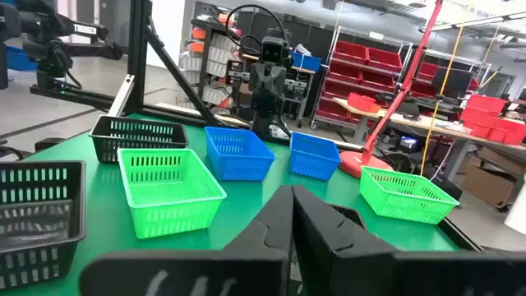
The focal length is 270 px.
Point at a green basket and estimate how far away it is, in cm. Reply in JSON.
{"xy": [191, 201], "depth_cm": 30.9}
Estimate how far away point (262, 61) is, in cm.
59.5
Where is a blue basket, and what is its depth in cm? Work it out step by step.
Location: (318, 160)
Opposite edges: (291, 151), (338, 163)
Size in pixels = √((338 − 291)² + (163 − 151)²) = 49 px
Actual size ≈ 10.3 cm
Depth = focal length × actual size / size in pixels = 270 × 10.3 / 49 = 56.8 cm
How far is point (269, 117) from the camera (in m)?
0.753
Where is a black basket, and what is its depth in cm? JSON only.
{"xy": [141, 128], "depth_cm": 52.9}
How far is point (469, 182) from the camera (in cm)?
333.5
